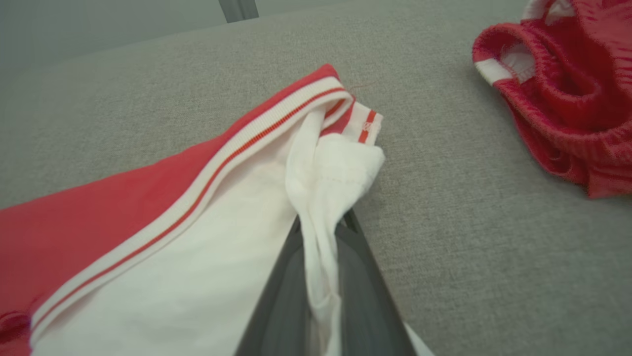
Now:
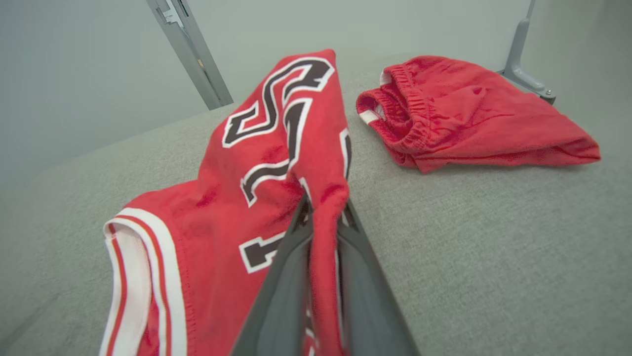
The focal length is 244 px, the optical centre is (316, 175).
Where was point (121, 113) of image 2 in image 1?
[121, 15]
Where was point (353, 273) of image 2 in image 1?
on the gripper
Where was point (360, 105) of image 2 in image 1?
[480, 47]
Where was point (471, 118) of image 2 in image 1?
out of view
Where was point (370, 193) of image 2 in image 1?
[492, 215]
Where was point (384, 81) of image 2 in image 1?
[532, 13]
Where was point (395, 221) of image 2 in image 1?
[539, 284]
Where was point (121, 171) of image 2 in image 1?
[93, 92]
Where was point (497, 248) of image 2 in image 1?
out of view
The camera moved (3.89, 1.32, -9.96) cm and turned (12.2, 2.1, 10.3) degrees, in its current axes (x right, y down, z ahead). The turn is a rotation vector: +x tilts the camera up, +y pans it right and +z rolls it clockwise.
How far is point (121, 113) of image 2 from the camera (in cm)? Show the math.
Match in image 1: (121, 15)
Lens distortion: too large to triangulate
Depth ≈ 64.1 cm
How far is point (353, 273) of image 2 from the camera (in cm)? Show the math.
Match in image 1: it moves with the camera, so can't triangulate
Depth ≈ 6.4 cm
